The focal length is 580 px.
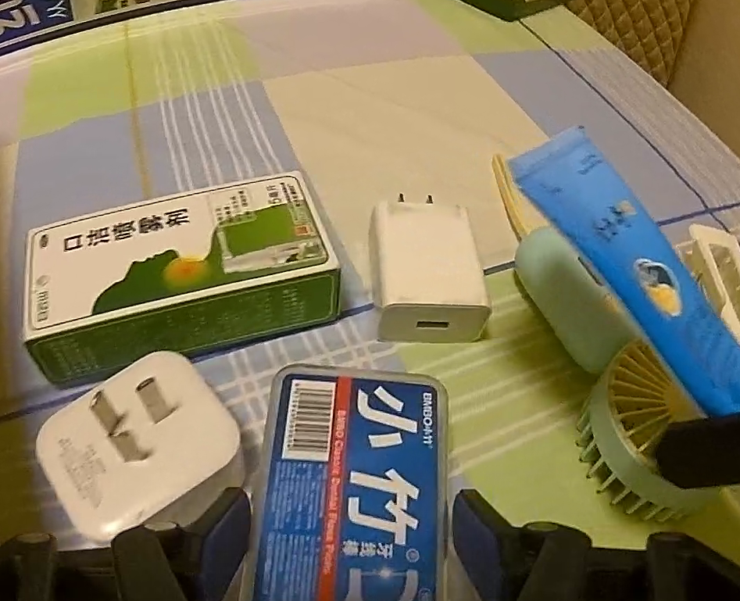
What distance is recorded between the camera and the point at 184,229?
8.14 inches

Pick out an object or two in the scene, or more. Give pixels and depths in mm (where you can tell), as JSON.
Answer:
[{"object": "white USB charger", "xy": [430, 273], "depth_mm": 214}, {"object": "white plug adapter", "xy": [137, 448], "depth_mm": 158}, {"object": "green-and-white medicine carton", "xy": [180, 288], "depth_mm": 190}, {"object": "mint handheld fan", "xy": [610, 402], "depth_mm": 180}, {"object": "clear floss pick case", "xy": [348, 503]}]

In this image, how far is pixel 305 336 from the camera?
0.725 feet

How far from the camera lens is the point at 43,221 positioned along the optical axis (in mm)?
244

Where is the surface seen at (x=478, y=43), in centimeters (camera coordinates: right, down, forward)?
(7.8, -18.7, 38.7)

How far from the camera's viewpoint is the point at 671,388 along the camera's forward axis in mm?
182

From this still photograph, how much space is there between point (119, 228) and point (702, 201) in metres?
0.317

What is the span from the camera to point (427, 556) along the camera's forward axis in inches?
5.61

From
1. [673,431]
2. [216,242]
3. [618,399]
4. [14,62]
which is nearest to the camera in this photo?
[673,431]

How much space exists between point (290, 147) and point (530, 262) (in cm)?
13.6

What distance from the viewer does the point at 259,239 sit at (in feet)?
0.678

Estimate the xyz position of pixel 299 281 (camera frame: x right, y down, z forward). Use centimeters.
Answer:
(-2.4, -0.7, 20.1)

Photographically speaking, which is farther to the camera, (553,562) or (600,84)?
(600,84)

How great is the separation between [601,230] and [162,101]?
26.0 centimetres

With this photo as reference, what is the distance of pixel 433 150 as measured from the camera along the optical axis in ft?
0.986

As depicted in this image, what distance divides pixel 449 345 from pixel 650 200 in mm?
167

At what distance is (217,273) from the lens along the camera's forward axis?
19.6 centimetres

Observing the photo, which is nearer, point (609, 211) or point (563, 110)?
point (609, 211)
